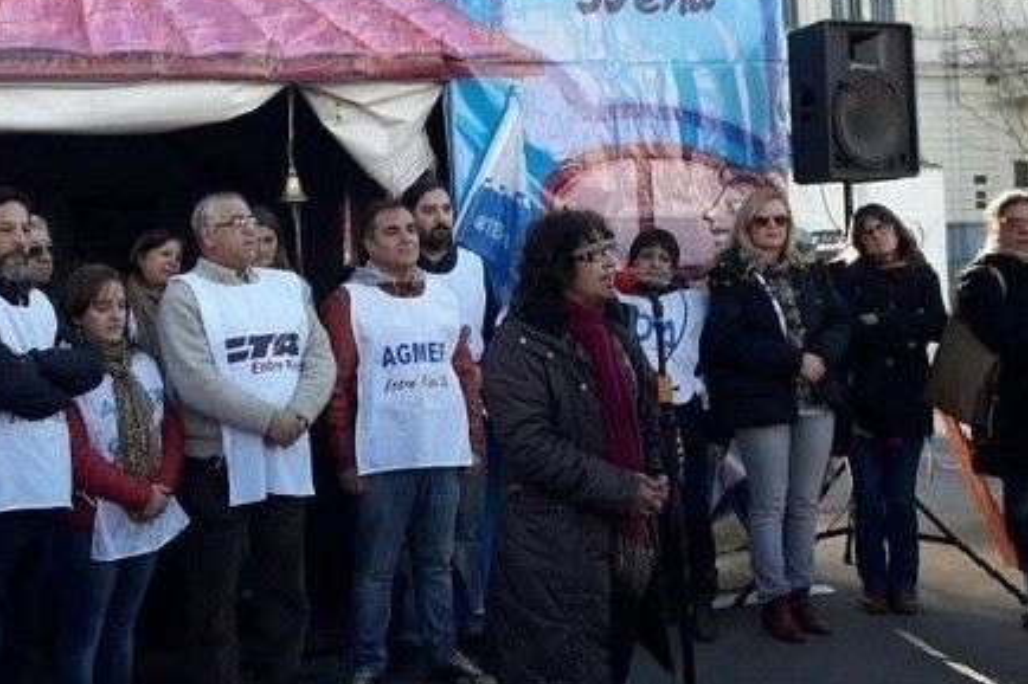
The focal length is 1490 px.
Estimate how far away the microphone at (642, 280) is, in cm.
409.8
